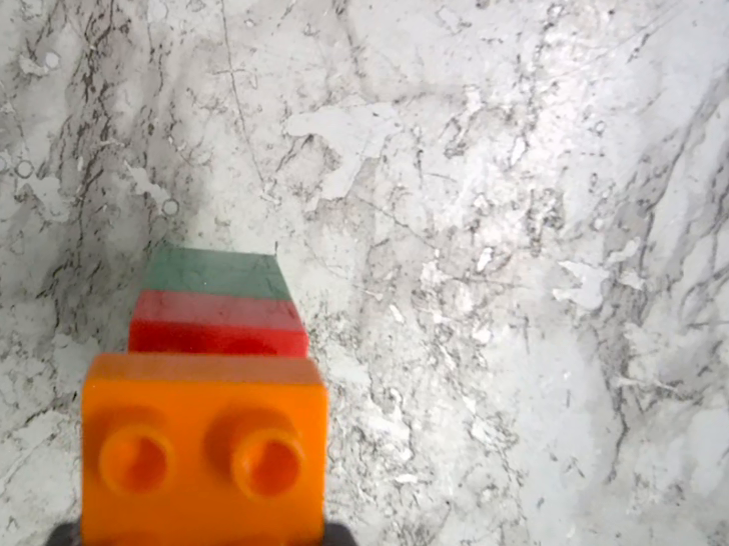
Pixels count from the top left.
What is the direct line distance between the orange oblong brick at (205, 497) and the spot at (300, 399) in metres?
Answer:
Somewhere around 0.016 m.
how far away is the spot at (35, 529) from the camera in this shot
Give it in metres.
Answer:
That's 0.207 m.
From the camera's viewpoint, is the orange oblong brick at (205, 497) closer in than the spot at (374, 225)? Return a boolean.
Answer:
true
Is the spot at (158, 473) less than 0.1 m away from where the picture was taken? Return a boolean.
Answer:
true
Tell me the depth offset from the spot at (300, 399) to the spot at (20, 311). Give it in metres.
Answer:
0.106 m behind.
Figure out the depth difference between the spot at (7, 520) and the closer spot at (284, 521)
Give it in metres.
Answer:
Approximately 0.120 m.
